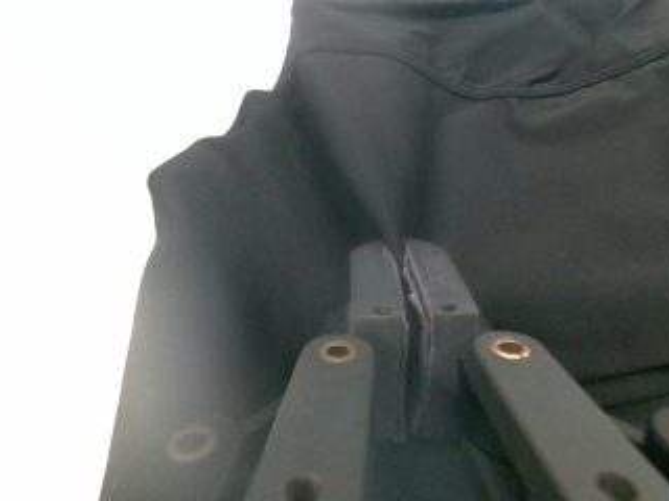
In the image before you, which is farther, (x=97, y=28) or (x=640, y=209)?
(x=97, y=28)

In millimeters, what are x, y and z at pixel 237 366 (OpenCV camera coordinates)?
(-26, 32, 124)

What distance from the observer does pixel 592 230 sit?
134 mm

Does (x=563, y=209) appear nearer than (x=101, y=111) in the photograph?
Yes

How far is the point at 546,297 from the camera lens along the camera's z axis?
0.119 m

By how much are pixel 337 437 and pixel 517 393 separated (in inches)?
0.97

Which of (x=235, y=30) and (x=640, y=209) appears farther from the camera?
(x=235, y=30)

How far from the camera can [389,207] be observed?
0.136 m

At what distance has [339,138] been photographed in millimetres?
151

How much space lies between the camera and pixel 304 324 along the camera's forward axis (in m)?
0.132

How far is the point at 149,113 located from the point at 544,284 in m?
0.176

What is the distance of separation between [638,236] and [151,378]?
0.143 m

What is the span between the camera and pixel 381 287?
0.086 meters

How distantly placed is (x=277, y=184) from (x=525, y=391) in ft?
0.388

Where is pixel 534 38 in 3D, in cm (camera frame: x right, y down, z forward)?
(8.4, -8.9, 18.7)

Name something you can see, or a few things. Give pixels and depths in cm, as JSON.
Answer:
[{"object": "black garment", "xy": [563, 176], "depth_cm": 15.0}]

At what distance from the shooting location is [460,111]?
172mm

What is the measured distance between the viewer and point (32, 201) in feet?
0.618
